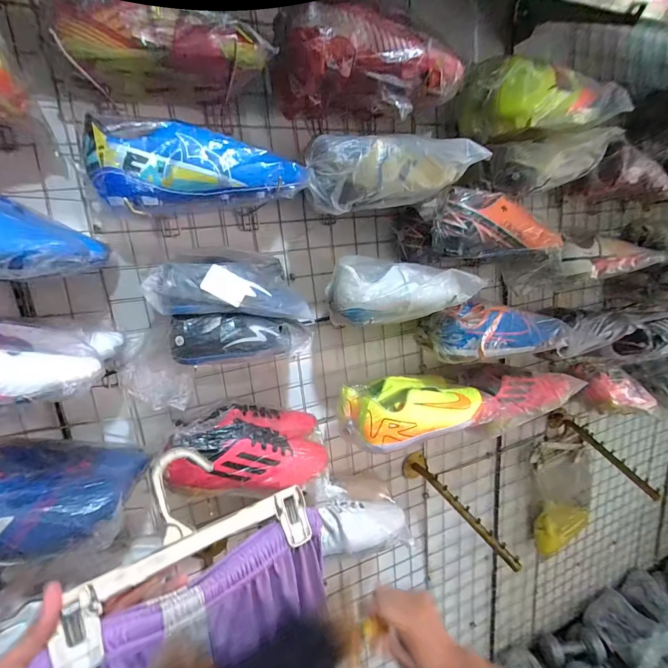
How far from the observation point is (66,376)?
0.395 metres

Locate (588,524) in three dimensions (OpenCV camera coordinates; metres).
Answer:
(0.875, 0.656, 1.209)

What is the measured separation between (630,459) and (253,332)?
1.523 metres

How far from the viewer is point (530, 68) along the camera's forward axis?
0.544 m

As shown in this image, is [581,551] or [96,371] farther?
[581,551]

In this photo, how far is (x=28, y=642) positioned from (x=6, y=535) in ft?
0.628

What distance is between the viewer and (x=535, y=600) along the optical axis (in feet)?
3.935

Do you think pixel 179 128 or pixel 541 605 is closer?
pixel 179 128

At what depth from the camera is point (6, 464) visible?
458 mm

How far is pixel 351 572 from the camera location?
89.1cm

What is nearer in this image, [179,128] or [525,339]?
[179,128]

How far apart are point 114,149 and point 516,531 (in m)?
1.365

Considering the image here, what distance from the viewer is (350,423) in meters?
0.606

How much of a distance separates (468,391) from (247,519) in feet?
1.570

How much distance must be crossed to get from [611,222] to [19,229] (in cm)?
129.1

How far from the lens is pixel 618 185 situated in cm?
75.5

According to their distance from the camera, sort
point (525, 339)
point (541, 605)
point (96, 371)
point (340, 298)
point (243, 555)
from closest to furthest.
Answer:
point (243, 555), point (96, 371), point (340, 298), point (525, 339), point (541, 605)

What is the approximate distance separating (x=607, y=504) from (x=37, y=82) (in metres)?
1.874

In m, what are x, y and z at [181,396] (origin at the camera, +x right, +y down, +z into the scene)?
(-0.215, 0.088, 0.496)

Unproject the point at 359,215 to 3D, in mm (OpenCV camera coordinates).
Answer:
(52, -237, 706)

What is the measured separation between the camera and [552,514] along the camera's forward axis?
42.69 inches

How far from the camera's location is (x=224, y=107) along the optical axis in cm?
56.3

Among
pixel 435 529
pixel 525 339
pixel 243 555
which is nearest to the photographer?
pixel 243 555
